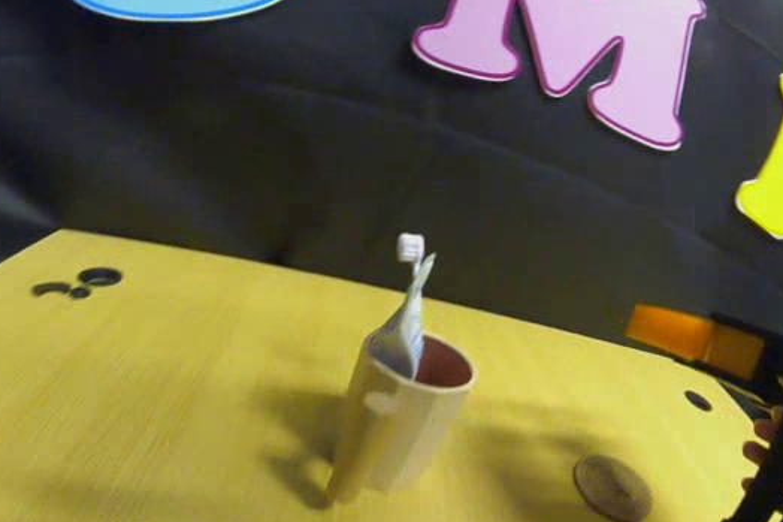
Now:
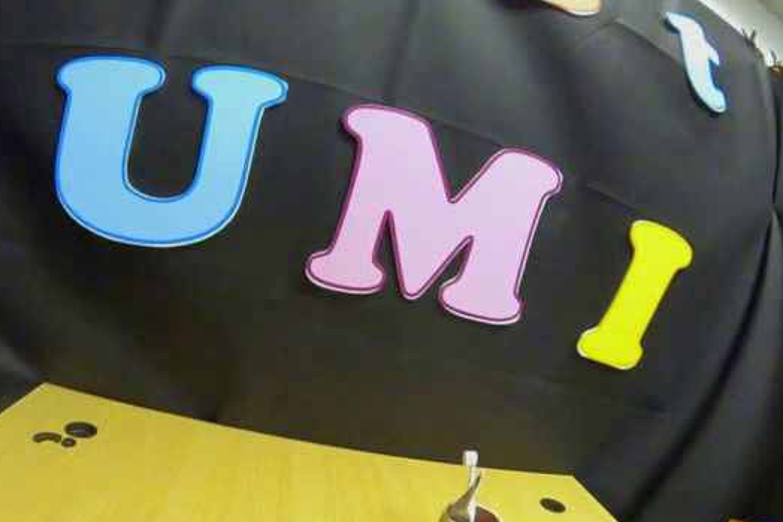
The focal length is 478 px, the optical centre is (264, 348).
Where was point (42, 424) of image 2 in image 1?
[49, 272]
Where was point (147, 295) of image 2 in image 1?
[189, 94]
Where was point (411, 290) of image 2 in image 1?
[554, 86]
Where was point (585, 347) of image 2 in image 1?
[743, 202]
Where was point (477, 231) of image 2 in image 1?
[626, 33]
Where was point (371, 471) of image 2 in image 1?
[497, 338]
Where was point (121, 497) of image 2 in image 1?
[148, 364]
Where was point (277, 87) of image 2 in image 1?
out of view
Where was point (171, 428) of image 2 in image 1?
[228, 275]
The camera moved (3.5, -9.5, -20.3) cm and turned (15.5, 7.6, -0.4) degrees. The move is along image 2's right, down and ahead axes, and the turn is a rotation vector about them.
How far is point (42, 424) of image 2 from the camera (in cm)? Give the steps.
In image 1: (49, 272)
Lens distortion: too large to triangulate
Depth ≈ 68.2 cm
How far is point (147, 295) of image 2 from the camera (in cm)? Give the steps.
In image 1: (189, 94)
Lens distortion: too large to triangulate
Depth ≈ 71.4 cm
